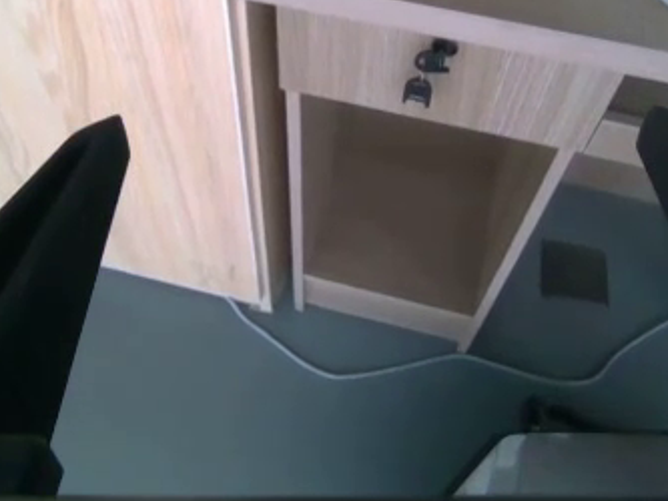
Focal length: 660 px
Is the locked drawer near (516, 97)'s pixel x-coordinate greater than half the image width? yes
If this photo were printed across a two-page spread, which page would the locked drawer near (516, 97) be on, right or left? right
